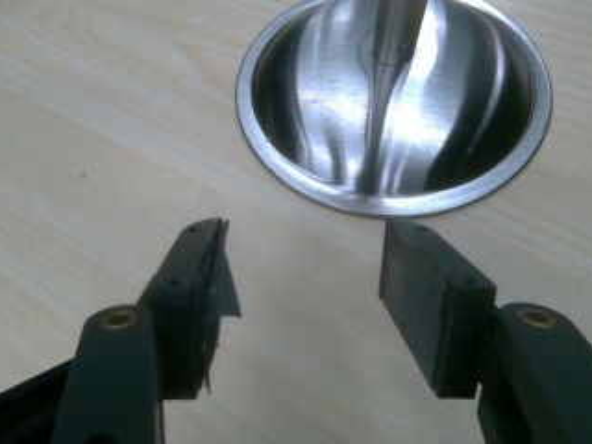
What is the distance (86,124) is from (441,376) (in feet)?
0.679

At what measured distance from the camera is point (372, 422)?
0.147 m

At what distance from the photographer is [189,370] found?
0.072 meters

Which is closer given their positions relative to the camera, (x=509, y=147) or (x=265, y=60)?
(x=509, y=147)

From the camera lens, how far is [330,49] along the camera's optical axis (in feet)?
0.662

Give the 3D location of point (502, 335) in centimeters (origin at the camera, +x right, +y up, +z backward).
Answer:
(3.4, -1.9, -6.9)

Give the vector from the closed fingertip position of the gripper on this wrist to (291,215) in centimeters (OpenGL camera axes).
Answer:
(-0.3, 0.9, -6.7)

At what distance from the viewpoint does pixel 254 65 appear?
20.6cm

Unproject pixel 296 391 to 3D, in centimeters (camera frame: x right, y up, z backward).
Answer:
(0.0, -6.4, -15.3)

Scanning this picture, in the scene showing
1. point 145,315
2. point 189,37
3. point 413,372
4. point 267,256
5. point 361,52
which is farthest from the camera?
point 189,37

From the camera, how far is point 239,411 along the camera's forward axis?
0.151 metres

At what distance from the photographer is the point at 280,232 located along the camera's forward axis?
177mm

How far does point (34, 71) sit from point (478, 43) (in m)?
0.242

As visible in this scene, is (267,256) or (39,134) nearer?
(267,256)

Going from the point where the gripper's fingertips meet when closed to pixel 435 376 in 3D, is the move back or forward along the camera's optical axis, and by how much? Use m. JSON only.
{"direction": "back", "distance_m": 0.034}

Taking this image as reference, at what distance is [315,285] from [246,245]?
0.114ft

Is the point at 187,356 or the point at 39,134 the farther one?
the point at 39,134

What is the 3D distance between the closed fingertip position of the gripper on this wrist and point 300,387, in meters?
0.069

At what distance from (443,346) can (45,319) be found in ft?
0.547

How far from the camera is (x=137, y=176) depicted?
0.192 meters

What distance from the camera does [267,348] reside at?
159 millimetres

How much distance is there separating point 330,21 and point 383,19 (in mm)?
42

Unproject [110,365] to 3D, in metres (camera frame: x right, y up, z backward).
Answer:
(-0.026, -0.020, -0.055)

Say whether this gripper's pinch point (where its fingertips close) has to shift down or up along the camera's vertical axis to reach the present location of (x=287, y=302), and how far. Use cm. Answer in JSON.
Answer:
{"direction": "down", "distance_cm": 2.7}

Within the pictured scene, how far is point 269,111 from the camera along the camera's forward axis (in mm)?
194

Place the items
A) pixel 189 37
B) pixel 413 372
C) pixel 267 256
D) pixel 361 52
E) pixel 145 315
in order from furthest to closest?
pixel 189 37 → pixel 361 52 → pixel 267 256 → pixel 413 372 → pixel 145 315

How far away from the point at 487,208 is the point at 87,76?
218mm
